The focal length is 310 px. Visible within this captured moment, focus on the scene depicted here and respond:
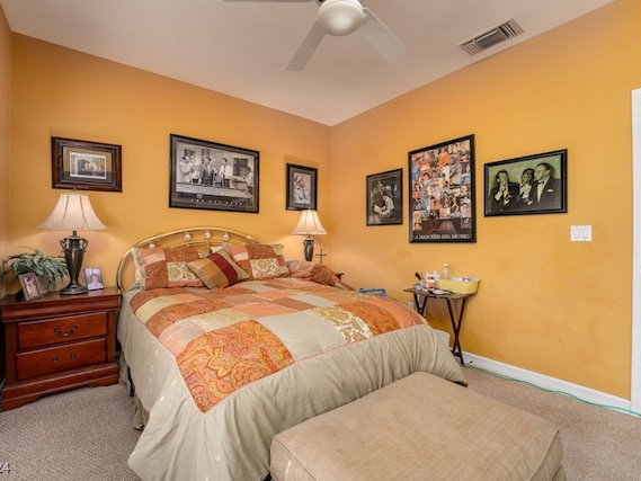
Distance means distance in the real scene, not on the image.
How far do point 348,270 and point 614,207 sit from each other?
270 cm

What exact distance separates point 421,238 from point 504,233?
0.79m

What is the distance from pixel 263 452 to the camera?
1170mm

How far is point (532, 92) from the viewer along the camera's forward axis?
265 cm

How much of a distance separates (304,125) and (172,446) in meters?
3.96

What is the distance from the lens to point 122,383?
2.36m

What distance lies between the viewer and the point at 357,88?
3463 millimetres

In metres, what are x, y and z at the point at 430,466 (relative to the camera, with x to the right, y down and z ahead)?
(0.34, 0.70, 0.98)

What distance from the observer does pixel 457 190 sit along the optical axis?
3.08 meters

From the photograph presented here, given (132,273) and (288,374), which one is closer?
(288,374)

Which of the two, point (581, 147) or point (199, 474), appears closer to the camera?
point (199, 474)

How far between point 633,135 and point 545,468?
226 cm

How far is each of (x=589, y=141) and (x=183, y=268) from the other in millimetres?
3325

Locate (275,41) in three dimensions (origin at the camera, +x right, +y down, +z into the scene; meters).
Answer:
(-0.38, -1.67, 2.59)

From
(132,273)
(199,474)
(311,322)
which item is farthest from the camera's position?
(132,273)

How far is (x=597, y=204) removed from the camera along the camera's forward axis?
2.33m

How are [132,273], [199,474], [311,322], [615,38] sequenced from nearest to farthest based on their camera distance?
[199,474], [311,322], [615,38], [132,273]

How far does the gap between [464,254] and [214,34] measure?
9.64 feet

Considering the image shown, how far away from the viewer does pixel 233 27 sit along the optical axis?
2420 millimetres

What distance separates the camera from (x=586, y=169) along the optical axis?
2.38 m

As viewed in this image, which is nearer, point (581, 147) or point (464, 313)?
point (581, 147)

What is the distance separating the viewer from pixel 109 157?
2.81 m

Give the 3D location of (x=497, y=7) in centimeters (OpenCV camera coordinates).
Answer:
(126, -166, 228)
